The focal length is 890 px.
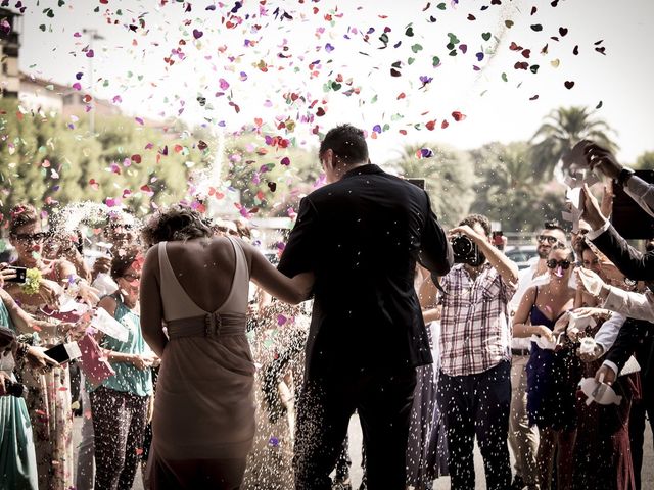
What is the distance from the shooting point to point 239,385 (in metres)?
3.96

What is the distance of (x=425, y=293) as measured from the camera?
6.36 metres

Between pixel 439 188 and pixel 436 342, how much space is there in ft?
213

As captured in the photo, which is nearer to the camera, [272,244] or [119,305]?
[119,305]

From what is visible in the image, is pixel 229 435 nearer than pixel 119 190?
Yes

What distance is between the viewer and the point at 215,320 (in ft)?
12.9

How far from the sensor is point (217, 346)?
391 centimetres

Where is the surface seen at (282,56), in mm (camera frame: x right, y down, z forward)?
(-317, -1346, 6383)

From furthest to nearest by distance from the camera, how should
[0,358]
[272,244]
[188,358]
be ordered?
[272,244] → [0,358] → [188,358]

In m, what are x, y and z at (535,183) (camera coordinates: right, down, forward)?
(15.94, -4.72, 68.19)

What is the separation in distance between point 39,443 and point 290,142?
275 centimetres

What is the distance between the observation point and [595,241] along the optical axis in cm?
452

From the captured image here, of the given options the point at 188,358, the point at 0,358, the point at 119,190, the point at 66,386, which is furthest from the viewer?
the point at 119,190

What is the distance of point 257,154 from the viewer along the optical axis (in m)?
6.46

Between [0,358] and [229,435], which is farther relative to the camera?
[0,358]

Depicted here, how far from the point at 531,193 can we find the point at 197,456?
67712mm

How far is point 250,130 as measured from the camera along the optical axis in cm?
765

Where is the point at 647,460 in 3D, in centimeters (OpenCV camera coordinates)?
(266, 179, 742)

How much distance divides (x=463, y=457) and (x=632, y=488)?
1043mm

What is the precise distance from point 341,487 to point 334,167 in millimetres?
2911

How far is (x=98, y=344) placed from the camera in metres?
5.80

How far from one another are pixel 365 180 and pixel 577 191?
3.87ft

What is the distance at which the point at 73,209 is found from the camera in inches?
366
